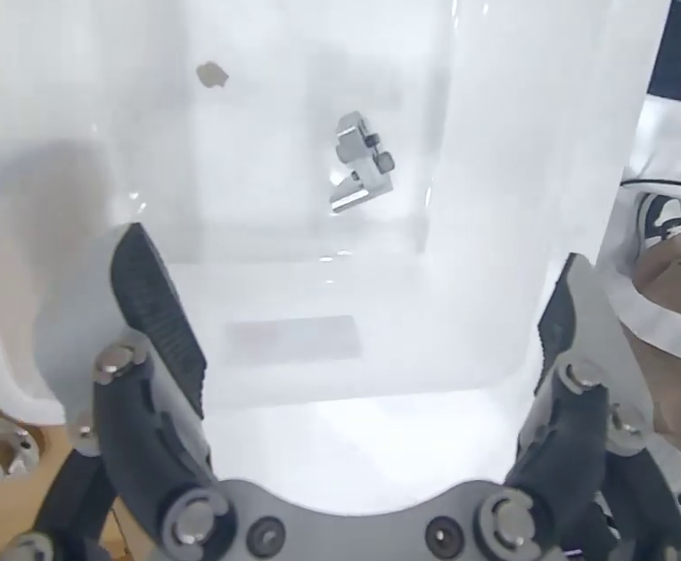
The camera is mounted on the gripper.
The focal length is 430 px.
Input: What's the camera depth reading for the spot at pixel (441, 484)?
Output: 0.37 m
Input: Tell me if the spot at pixel (192, 500) is nearer to the camera than 0.12 m. Return a boolean.
Output: true
Input: Say the depth of the spot at pixel (418, 41).
Output: 0.20 m
Input: Which is further off, the spot at pixel (666, 290) or the spot at pixel (214, 443)?
Output: the spot at pixel (666, 290)
Input: how far away is the spot at pixel (131, 478) from the camera in this shot
Output: 0.07 m
Input: Is the spot at pixel (159, 106) nearer than 0.1 m to the camera or not? Return a boolean.
Output: false
